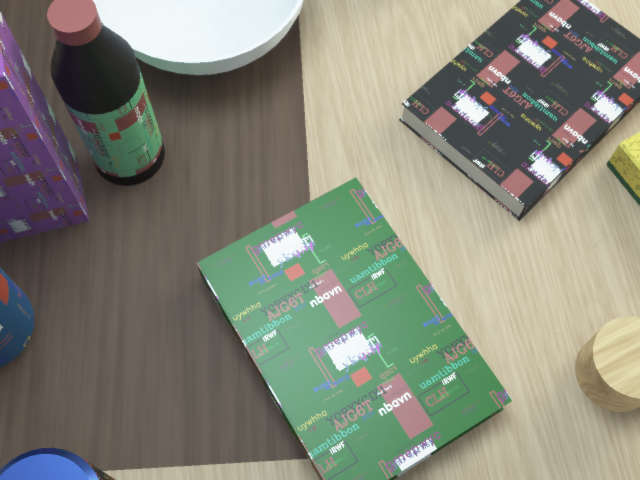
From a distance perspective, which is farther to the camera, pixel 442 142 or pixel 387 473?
pixel 442 142

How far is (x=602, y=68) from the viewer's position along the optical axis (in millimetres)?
674

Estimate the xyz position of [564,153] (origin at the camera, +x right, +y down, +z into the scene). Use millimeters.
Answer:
(189, -67, 642)

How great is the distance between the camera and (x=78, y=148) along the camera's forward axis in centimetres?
66.8

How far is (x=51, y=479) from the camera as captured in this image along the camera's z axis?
0.446m

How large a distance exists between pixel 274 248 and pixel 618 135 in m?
0.301

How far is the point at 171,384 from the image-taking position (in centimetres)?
59.1

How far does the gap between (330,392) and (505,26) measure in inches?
13.48

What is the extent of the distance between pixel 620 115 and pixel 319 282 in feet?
0.915

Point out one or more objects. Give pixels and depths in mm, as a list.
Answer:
- bottle (104, 94): 543 mm

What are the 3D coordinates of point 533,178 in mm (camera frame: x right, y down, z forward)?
(163, -47, 633)

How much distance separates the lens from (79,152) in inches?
26.23

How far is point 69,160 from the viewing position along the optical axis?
2.035 feet

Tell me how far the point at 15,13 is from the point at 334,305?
0.391m

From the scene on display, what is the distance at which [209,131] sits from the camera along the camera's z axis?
0.675 m

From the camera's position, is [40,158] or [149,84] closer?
[40,158]

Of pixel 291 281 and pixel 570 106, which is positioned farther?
pixel 570 106

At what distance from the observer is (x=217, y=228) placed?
64.0 cm
